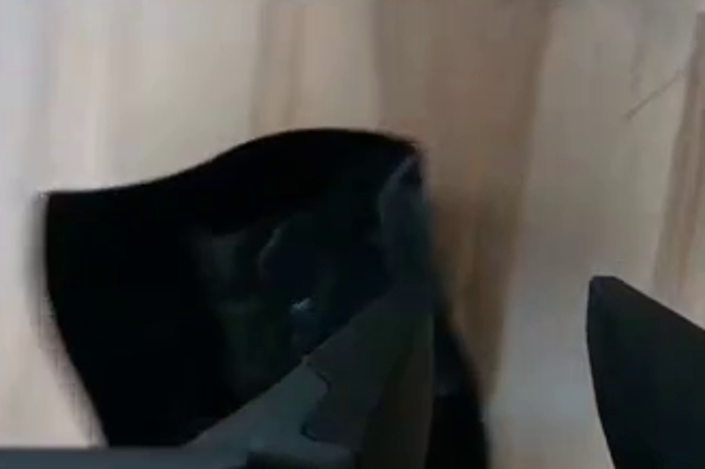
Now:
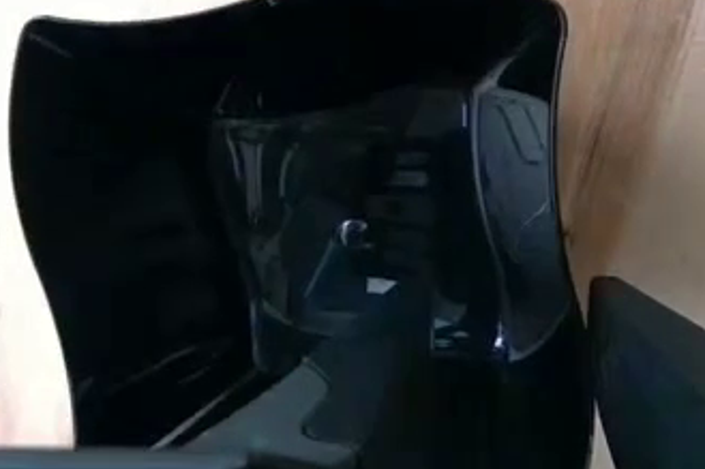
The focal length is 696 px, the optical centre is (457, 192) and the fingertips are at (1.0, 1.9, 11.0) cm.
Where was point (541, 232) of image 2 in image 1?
[434, 296]
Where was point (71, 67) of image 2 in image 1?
[78, 222]
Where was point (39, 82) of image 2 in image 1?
[57, 237]
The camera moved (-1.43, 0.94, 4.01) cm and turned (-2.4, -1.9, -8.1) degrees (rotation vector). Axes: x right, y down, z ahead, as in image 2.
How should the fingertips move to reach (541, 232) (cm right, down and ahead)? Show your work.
Match in image 1: (434, 296)
Lens distortion: small
Without the rotation = (434, 296) rotated by (2.4, 1.9, 8.1) degrees = (445, 264)
Shift in x = 445 − 541 = -96 px
Pixels from centre = 445 − 457 = -12 px
Depth = (focal length × move right − pixels from centre × move ahead) / shift = (696 × (-1.43) − (-12) × 4.01) / (-96) = (-995.28 − (-48.12)) / (-96) = -947.16 / (-96) = 9.9 cm
Right of the camera = (x − centre x) × depth / focal length = (541 − 457) × 9.9 / 696 = 1.2 cm
Down from the camera = (y − centre y) × depth / focal length = (232 − 192) × 9.9 / 696 = 0.6 cm
From the fingertips = (right, down, depth) − fingertips = (1.2, 0.6, 9.9) − (1.0, 1.9, 11.0) = (0.2, -1.3, -1.1) cm
Between the fingers? maybe
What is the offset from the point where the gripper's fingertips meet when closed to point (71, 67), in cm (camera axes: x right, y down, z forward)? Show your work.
Match in image 1: (78, 222)
Lens distortion: small
Without the rotation = (78, 222) rotated by (2.4, 1.9, 8.1) degrees = (109, 141)
Shift in y = 141 − 67 = 74 px
Pixels from centre = 141 − 192 = -51 px
Depth = (focal length × move down − pixels from centre × move ahead) / shift = (696 × 0.94 − (-51) × 4.01) / 74 = (654.24 − (-204.51)) / 74 = 858.75 / 74 = 11.6 cm
Right of the camera = (x − centre x) × depth / focal length = (71 − 457) × 11.6 / 696 = -6.4 cm
Down from the camera = (y − centre y) × depth / focal length = (67 − 192) × 11.6 / 696 = -2.1 cm
From the fingertips = (right, down, depth) − fingertips = (-6.4, -2.1, 11.6) − (1.0, 1.9, 11.0) = (-7.4, -4.0, 0.6) cm
Between the fingers? no
